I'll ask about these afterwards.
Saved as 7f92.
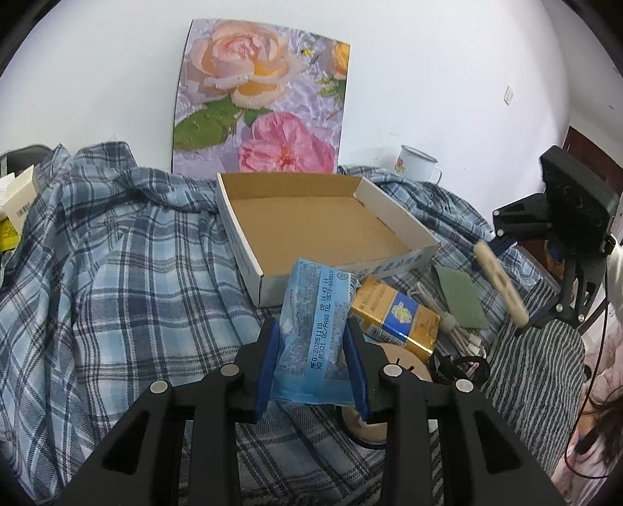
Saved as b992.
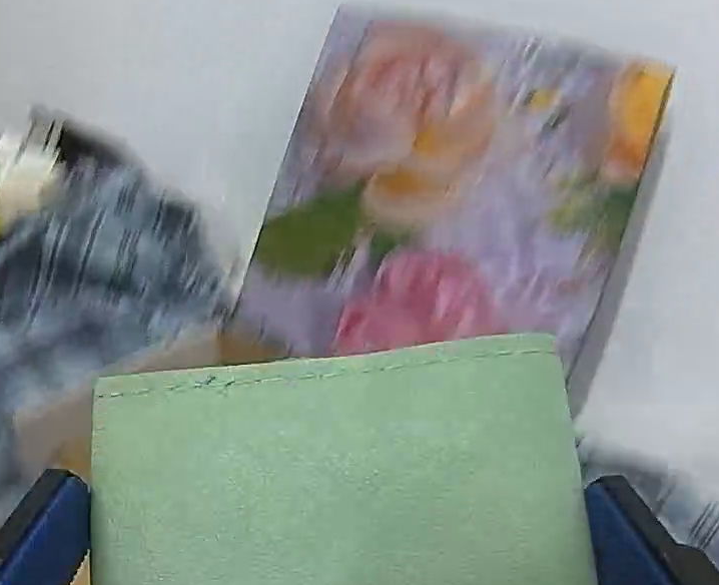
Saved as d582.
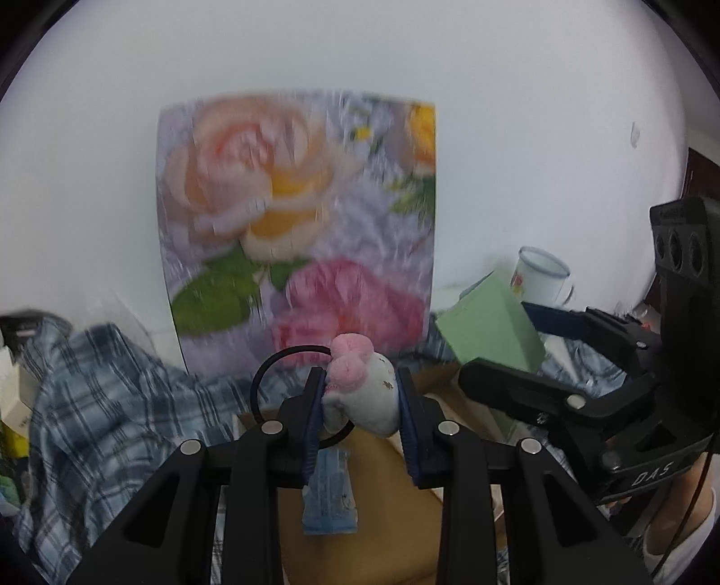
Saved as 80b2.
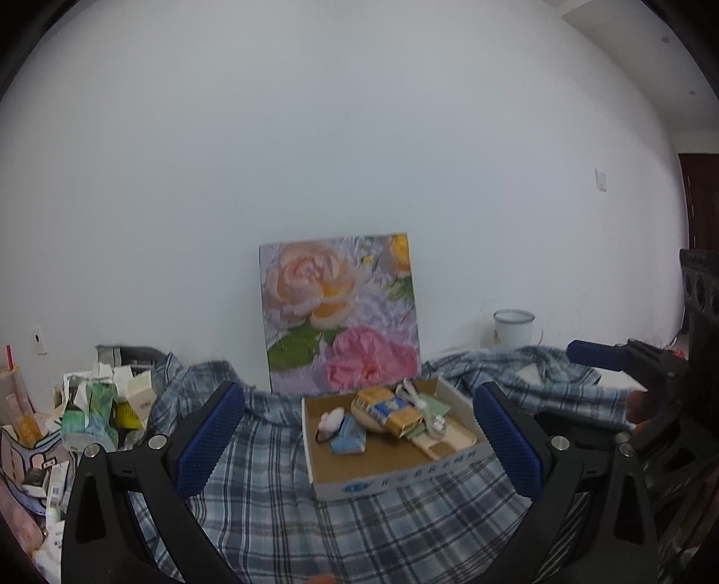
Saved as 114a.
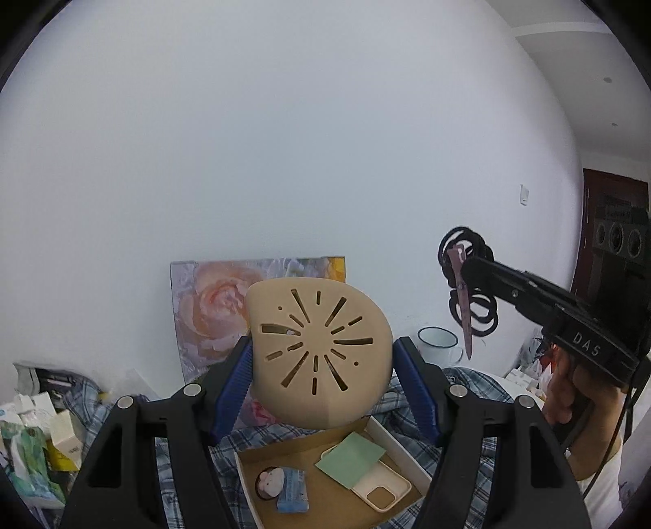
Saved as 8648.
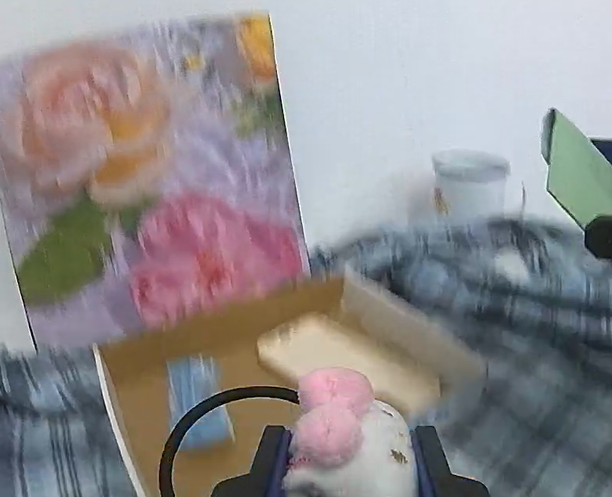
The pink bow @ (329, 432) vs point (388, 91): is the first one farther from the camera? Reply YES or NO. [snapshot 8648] NO.
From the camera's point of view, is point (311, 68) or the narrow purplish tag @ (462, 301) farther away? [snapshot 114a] Measured from the camera, the farther of the narrow purplish tag @ (462, 301) and point (311, 68) is point (311, 68).
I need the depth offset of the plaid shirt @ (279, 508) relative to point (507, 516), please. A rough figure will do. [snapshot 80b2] Behind point (507, 516), at a greater camera distance, sits the plaid shirt @ (279, 508), by 4 cm.
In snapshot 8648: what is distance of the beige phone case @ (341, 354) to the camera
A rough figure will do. From where the picture was taken, the beige phone case @ (341, 354) is about 40 cm away.
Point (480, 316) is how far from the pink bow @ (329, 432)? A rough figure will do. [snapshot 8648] The distance from the pink bow @ (329, 432) to point (480, 316) is 37 cm.
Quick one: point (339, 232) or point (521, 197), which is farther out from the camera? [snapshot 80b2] Measured from the camera, the farther of point (521, 197) and point (339, 232) is point (521, 197).
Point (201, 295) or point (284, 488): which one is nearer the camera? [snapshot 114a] In the comparison between point (201, 295) and point (284, 488), the closer to the camera is point (284, 488).
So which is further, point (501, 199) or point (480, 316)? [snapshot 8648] Comparing point (480, 316) and point (501, 199), the more distant object is point (501, 199).
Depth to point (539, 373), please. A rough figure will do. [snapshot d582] In camera coordinates, point (539, 373) has a depth of 28 cm.
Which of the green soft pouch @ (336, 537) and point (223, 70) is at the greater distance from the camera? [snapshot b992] Between the green soft pouch @ (336, 537) and point (223, 70), the one lying at greater depth is point (223, 70).
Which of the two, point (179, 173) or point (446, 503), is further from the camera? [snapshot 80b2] Between point (179, 173) and point (446, 503), the one lying at greater depth is point (179, 173).
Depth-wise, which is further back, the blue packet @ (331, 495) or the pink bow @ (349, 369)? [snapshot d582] Checking the blue packet @ (331, 495) against the pink bow @ (349, 369), the farther from the camera turns out to be the blue packet.
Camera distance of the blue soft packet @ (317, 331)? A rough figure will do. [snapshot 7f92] The blue soft packet @ (317, 331) is at a depth of 10 cm.
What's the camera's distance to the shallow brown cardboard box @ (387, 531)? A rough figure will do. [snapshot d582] The range from the camera to the shallow brown cardboard box @ (387, 531) is 17 cm.
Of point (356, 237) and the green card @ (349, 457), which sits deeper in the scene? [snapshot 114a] Given point (356, 237) and the green card @ (349, 457), the farther one from the lens is point (356, 237).
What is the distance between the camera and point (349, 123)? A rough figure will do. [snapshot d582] Point (349, 123) sits 23 cm from the camera.
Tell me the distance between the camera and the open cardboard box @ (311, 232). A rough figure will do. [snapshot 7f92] The camera's distance to the open cardboard box @ (311, 232) comes out to 29 cm.
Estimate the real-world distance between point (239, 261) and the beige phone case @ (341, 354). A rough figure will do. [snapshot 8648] Going straight from point (239, 261) to the beige phone case @ (341, 354) covers 15 cm.
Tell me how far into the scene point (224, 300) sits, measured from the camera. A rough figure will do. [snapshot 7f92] The depth at point (224, 300) is 18 cm.
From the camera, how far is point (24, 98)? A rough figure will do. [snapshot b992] The camera sees point (24, 98) at a depth of 86 cm.
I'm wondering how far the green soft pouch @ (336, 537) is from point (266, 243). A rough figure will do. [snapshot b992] The distance from point (266, 243) to the green soft pouch @ (336, 537) is 46 cm.
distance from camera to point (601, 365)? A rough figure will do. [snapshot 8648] Point (601, 365) is at a depth of 34 cm.
